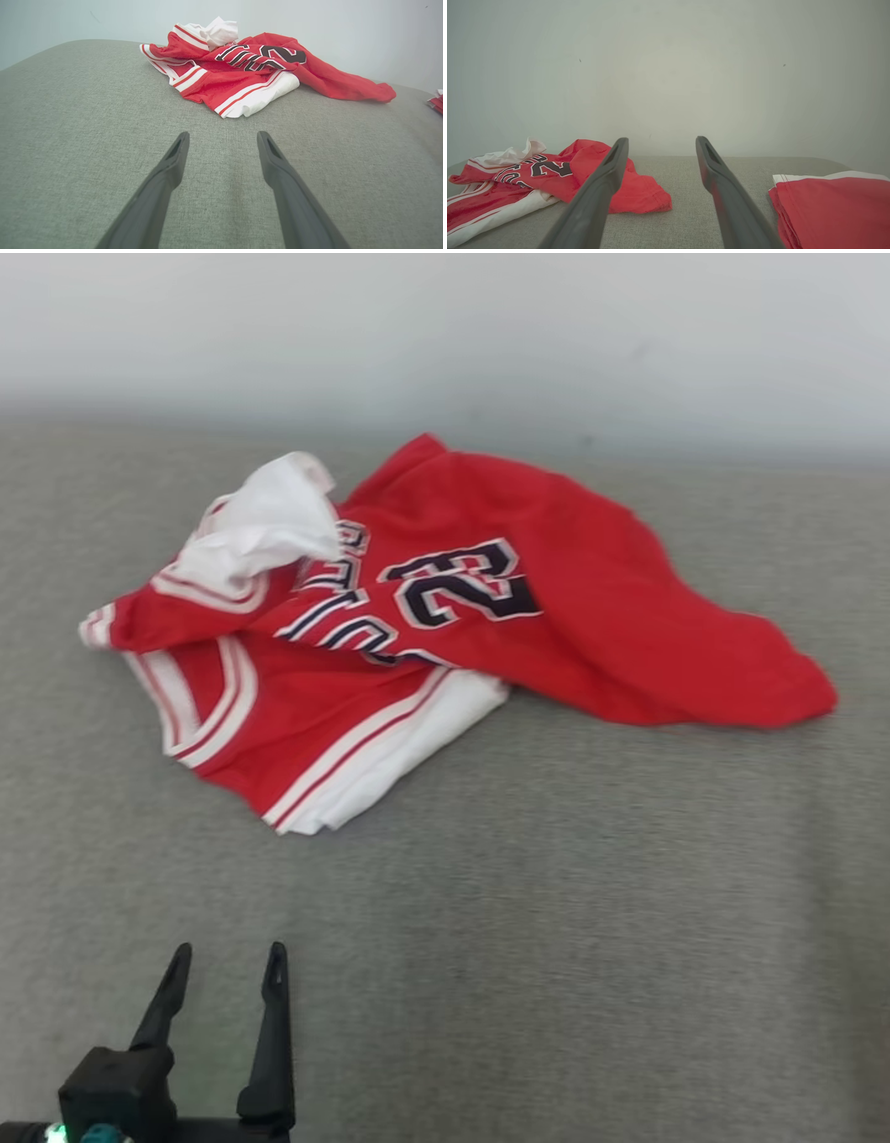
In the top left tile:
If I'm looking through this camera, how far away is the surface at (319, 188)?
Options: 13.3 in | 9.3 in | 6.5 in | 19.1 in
6.5 in
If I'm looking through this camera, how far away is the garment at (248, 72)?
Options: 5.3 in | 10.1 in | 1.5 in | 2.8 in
10.1 in
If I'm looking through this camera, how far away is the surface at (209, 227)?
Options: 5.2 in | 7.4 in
5.2 in
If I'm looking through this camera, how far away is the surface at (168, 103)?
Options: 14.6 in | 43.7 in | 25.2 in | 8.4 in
8.4 in
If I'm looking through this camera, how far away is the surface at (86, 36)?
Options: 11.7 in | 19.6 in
19.6 in
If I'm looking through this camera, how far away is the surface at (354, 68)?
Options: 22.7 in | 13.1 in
22.7 in
